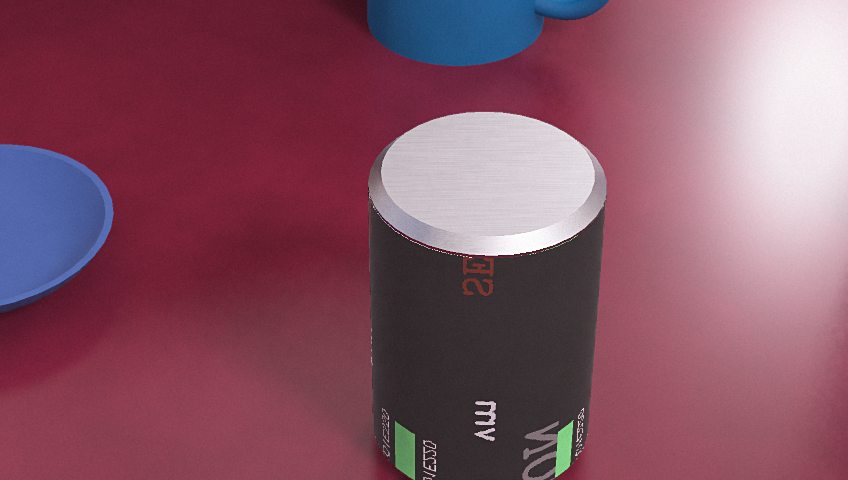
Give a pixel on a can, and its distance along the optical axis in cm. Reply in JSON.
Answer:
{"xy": [484, 297], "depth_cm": 54.0}

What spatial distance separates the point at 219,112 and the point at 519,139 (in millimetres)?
242

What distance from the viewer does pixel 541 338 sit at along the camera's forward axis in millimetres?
555

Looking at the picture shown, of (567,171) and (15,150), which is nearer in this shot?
(567,171)

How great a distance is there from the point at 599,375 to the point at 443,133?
12.4 cm

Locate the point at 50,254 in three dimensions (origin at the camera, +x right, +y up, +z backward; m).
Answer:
(-0.144, -0.006, -0.695)

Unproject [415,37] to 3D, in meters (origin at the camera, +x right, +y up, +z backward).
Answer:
(-0.004, 0.091, -0.806)

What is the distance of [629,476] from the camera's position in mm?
606

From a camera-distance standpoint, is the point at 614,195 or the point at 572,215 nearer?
the point at 572,215

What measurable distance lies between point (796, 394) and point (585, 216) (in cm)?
14.2

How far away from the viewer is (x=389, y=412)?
1.940 ft

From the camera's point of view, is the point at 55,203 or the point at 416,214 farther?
the point at 55,203

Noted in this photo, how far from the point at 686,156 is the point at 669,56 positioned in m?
0.08

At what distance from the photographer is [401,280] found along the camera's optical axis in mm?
550

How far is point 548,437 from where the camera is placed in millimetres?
584

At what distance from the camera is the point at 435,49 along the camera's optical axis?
806mm

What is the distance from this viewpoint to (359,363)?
651mm

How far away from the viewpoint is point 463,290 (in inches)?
21.22
